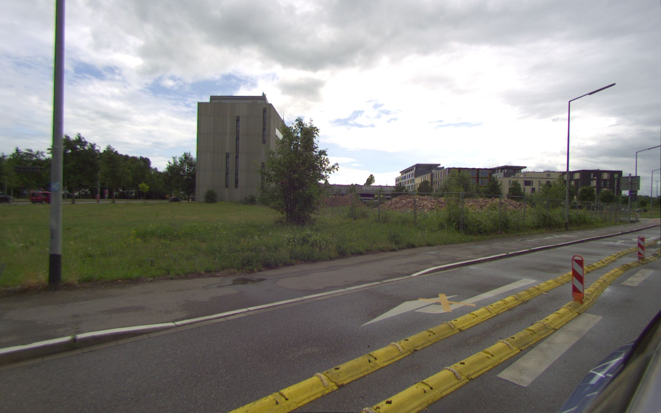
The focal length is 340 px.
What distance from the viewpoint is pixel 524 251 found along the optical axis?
1143cm

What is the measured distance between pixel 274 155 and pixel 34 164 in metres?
83.2

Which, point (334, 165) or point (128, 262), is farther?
point (334, 165)

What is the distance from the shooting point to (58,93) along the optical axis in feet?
16.8

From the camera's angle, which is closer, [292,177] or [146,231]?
[146,231]

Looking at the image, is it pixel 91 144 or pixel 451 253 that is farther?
pixel 91 144

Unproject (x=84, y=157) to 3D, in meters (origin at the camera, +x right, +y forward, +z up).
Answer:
(-36.26, 51.34, 6.51)

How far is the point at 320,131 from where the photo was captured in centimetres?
1776

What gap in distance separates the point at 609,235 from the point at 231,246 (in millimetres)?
21610

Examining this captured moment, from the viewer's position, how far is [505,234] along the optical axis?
52.7ft

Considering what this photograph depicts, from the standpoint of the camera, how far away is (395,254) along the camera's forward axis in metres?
9.89

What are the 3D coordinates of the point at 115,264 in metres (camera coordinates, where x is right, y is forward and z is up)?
(-3.74, 6.06, -1.06)

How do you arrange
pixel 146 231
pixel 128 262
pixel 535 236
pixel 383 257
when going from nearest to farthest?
pixel 128 262, pixel 383 257, pixel 146 231, pixel 535 236

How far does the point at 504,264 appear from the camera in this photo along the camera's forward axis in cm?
903

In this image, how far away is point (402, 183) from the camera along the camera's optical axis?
78.4 m

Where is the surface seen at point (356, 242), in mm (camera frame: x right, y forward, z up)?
(919, 10456, -1171)

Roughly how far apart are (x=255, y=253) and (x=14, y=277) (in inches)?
173

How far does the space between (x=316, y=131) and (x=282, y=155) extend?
2138 millimetres

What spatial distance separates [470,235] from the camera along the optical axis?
1481cm

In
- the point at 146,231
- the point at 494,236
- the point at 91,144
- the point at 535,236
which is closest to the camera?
the point at 146,231

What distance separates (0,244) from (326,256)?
30.4 ft

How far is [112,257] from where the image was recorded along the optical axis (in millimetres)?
7462

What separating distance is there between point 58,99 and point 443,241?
11762mm
